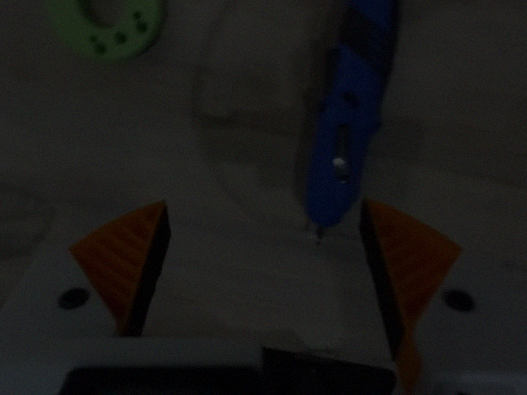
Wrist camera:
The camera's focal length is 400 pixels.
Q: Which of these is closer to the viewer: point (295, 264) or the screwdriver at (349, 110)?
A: The screwdriver at (349, 110), I think.
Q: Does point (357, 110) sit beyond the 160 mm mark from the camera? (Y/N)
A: Y
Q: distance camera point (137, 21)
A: Maybe 308 mm.
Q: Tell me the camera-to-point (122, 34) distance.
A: Depth: 315 mm.
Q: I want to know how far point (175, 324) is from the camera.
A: It's roughly 451 mm from the lens.
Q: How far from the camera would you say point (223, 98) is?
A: Roughly 351 mm from the viewpoint.
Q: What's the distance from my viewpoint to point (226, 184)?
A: It's about 383 mm away.
